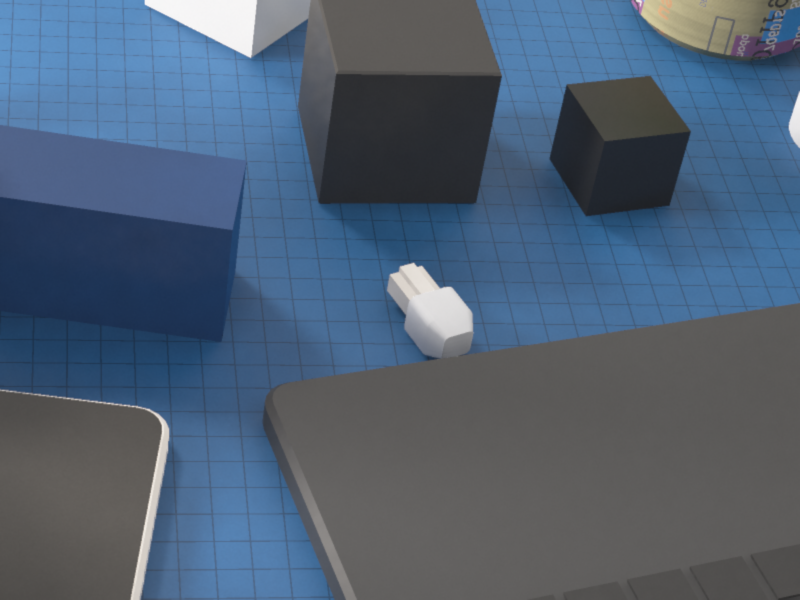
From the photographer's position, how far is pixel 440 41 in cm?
62.5

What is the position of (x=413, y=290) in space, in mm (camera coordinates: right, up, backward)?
(4, 3, -598)

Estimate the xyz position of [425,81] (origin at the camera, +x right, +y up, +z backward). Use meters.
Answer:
(0.008, 0.069, -0.613)

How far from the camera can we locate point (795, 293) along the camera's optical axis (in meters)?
0.639

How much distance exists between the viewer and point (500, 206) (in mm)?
652

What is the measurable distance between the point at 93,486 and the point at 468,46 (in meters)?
0.197

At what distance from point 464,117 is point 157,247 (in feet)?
0.392

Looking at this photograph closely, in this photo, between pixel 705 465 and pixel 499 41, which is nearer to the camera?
pixel 705 465

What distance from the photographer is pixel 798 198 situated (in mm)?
678

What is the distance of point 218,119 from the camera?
2.191 feet

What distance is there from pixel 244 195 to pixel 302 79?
0.054m

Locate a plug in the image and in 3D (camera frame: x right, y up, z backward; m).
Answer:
(432, 313), at (0.010, -0.004, -0.585)

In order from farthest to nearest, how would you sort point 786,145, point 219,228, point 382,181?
point 786,145 → point 382,181 → point 219,228

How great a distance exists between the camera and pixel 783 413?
1.891 feet

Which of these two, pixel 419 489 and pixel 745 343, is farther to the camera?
pixel 745 343

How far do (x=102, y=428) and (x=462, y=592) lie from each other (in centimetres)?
11.2

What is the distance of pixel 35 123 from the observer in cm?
65.2

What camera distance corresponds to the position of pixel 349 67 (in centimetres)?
60.7
